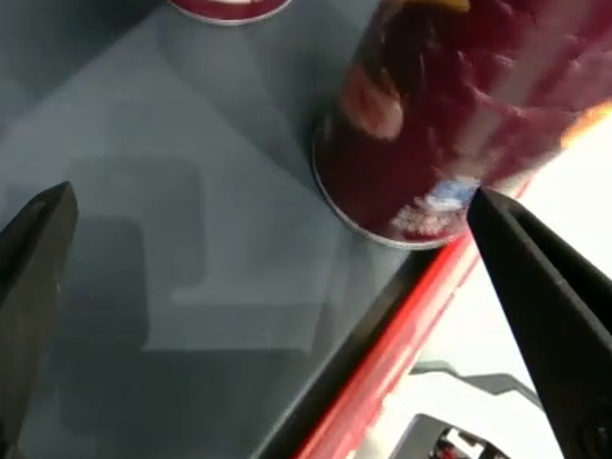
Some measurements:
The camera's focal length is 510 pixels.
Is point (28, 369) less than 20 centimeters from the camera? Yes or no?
yes

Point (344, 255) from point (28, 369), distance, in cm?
11.3 centimeters

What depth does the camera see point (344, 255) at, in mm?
182 millimeters

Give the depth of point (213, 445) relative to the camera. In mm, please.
150 millimeters

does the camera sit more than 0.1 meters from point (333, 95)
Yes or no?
yes

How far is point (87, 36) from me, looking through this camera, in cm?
19.5 centimeters

